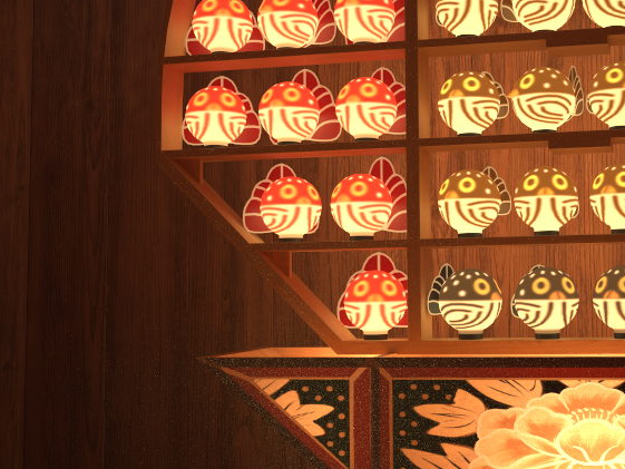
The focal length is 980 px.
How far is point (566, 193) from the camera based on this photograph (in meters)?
2.03

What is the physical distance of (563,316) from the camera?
2.03m

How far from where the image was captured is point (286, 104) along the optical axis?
2.24 metres

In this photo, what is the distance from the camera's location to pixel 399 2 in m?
2.29

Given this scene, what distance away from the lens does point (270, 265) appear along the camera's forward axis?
2.25 metres

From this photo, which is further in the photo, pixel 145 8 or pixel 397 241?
pixel 145 8

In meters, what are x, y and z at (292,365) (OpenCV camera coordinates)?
(-0.04, 0.27, 2.08)

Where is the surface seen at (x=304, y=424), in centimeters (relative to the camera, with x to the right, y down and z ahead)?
(-1, 39, 207)

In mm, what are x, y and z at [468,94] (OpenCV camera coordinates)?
(334, -303, 2097)

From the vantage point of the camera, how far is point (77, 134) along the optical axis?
125 inches

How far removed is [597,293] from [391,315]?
1.48ft

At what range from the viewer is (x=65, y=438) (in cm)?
313

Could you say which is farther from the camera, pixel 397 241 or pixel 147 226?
pixel 147 226

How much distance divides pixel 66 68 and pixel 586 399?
203cm

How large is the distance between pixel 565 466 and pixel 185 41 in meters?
1.34

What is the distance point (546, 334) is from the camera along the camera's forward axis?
2.05 meters

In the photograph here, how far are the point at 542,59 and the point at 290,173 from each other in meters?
0.82

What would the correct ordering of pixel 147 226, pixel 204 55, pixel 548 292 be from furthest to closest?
1. pixel 147 226
2. pixel 204 55
3. pixel 548 292

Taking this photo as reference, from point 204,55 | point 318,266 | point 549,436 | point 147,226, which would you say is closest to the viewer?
point 549,436

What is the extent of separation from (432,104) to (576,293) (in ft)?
3.00

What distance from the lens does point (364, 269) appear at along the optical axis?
7.54 feet

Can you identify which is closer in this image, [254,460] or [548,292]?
[548,292]

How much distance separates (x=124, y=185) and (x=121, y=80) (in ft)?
1.06
